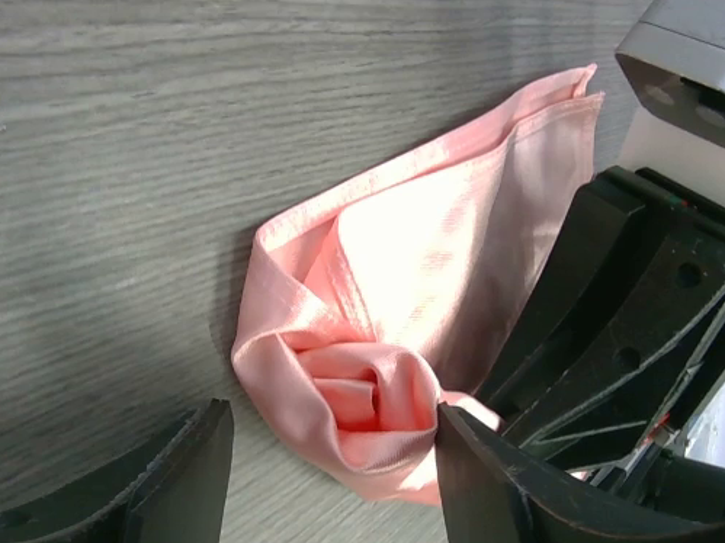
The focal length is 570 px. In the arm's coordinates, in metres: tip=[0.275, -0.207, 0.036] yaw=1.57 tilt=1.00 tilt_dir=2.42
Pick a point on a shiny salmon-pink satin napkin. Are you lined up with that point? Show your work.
Shiny salmon-pink satin napkin: pixel (388, 286)
Where the gripper would land if lowered straight down: (325, 414)
Gap right in the picture: about 0.052 m
Gap up in the picture: about 0.030 m
Picture right, in the arm's axes = (cos(yaw), sin(yaw)) = (cos(1.57), sin(1.57)) = (0.001, 1.000)
Picture up, in the arm's axes = (-sin(yaw), cos(yaw)) = (-1.000, 0.001)
Move = gap right * picture right + gap up * picture up = 0.052 * (0.001, 1.000) + 0.030 * (-1.000, 0.001) = (-0.030, 0.052) m
Goal = tip + move = (0.275, -0.207) + (-0.030, 0.052) = (0.245, -0.155) m
Length of the move = sqrt((-0.030)^2 + 0.052^2) = 0.060 m
Lined up (within 0.02 m)? 0.060 >= 0.02, so no
